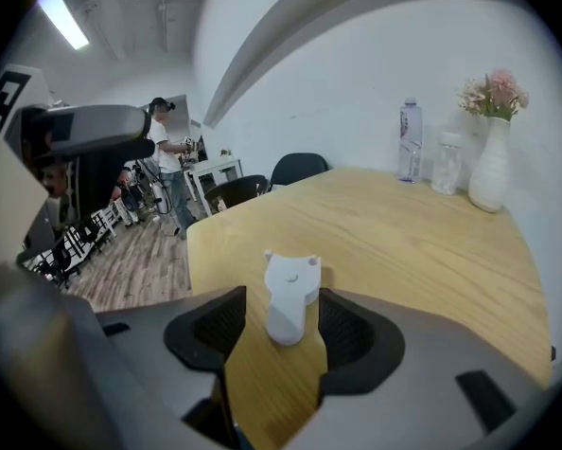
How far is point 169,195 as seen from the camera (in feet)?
4.259

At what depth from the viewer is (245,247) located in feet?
0.692

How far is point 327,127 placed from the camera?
1.709 ft

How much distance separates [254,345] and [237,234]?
17.7 centimetres

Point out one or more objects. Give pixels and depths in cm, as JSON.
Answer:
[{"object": "tape measure", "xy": [289, 306], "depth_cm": 11.2}]

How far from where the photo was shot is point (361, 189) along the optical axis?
31.5 centimetres

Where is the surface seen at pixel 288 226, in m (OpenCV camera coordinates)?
(0.012, 0.003, 0.237)

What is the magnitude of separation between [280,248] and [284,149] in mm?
809

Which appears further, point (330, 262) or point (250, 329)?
point (330, 262)

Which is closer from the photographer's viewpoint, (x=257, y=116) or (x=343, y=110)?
(x=343, y=110)

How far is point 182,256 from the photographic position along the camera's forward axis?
139.6 centimetres

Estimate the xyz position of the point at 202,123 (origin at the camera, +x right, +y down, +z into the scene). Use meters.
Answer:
(-1.366, -1.746, 1.982)

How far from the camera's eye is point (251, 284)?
0.153 meters

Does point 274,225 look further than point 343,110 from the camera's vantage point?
No

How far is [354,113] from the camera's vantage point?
401 millimetres

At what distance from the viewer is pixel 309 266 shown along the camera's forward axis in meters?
0.140

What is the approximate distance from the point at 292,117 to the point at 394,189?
64.7 cm

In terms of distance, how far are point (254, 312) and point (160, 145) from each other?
5.257 feet
